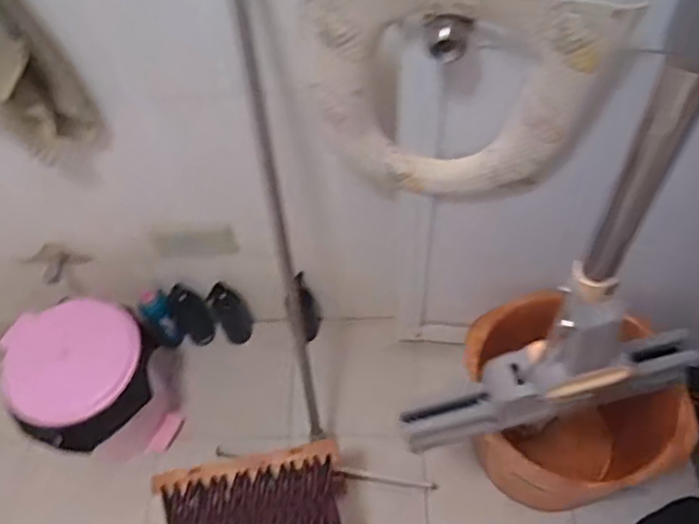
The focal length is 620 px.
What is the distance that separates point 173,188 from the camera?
122.9cm

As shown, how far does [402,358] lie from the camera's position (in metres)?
1.50

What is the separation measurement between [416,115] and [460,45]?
0.16 meters

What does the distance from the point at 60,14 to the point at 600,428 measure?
125.8cm

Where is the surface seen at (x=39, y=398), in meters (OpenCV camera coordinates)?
(-0.599, 0.264, 1.208)

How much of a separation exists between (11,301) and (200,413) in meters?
0.55

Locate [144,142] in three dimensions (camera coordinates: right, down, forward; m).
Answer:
(-0.375, -0.218, 1.138)

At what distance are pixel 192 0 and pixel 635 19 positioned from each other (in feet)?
1.92

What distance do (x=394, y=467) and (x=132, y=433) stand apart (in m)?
0.58

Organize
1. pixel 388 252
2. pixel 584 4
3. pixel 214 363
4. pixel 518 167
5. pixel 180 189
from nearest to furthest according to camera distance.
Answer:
pixel 584 4 < pixel 518 167 < pixel 180 189 < pixel 388 252 < pixel 214 363

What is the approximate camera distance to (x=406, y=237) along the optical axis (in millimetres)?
1332

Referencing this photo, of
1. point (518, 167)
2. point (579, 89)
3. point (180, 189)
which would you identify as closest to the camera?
point (579, 89)

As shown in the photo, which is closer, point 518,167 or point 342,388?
point 518,167

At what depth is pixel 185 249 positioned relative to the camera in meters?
1.36

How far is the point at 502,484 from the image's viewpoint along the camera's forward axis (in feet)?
4.45

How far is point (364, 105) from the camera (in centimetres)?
88.4

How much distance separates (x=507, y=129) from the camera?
2.869 feet

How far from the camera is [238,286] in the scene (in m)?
1.46

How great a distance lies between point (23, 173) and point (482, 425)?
0.95 metres

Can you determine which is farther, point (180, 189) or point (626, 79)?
point (180, 189)

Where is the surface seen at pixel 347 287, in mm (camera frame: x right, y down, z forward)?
(-4, 60, 1458)

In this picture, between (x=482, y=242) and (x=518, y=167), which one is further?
(x=482, y=242)

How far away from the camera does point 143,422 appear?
1.39m
